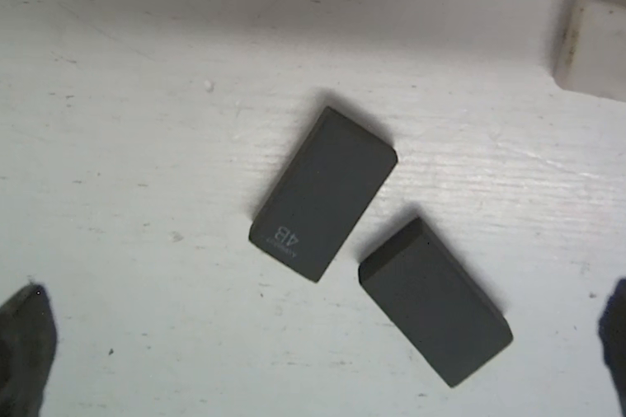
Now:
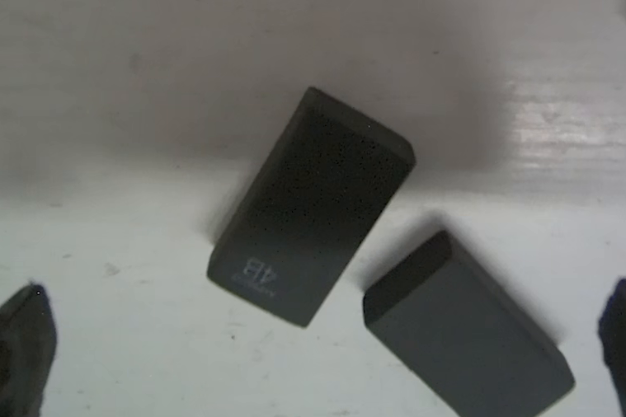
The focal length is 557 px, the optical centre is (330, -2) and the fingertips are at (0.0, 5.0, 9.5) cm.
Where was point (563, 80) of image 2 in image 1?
[503, 110]
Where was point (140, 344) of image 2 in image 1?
[192, 296]
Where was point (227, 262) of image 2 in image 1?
[263, 229]
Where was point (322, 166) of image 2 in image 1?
[333, 164]
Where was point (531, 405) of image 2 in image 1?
[480, 356]
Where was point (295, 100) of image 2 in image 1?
[316, 116]
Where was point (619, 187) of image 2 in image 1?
[545, 191]
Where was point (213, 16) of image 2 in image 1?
[263, 55]
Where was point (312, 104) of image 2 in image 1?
[327, 118]
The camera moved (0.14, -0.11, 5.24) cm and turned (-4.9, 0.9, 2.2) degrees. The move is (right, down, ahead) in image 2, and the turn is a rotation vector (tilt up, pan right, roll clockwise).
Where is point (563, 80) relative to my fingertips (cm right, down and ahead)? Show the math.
In image 1: (503, 110)
Lens distortion: small
Without the rotation = (503, 110) rotated by (4.9, -0.9, -2.2) degrees = (494, 54)
Shift in x = 494 - 563 = -69 px
Pixels from centre = 494 - 330 = 164 px
Depth = (focal length × move right - pixels from centre × move ahead) / shift = (557 × 0.14 - 164 × 5.24) / (-69) = (77.98 - 859.36) / (-69) = -781.38 / (-69) = 11.3 cm
Right of the camera = (x - centre x) × depth / focal length = (563 - 330) × 11.3 / 557 = 4.7 cm
Down from the camera = (y - centre y) × depth / focal length = (80 - (-2)) × 11.3 / 557 = 1.7 cm
From the fingertips = (right, down, depth) - fingertips = (4.7, 1.7, 11.3) - (0.0, 5.0, 9.5) = (4.7, -3.3, 1.8) cm
Between the fingers? no
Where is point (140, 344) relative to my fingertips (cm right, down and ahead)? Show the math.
In image 1: (192, 296)
Lens distortion: small
Without the rotation = (192, 296) rotated by (4.9, -0.9, -2.2) degrees = (199, 243)
Shift in y = 243 - 344 = -101 px
Pixels from centre = 243 - (-2) = 245 px
Depth = (focal length × move down - pixels from centre × move ahead) / shift = (557 × (-0.11) - 245 × 5.24) / (-101) = (-61.27 - 1283.8) / (-101) = -1345.07 / (-101) = 13.3 cm
Right of the camera ≈ -4.5 cm
Down from the camera ≈ 7.7 cm
From the fingertips = (right, down, depth) - fingertips = (-4.5, 7.7, 13.3) - (0.0, 5.0, 9.5) = (-4.5, 2.7, 3.8) cm
Between the fingers? no
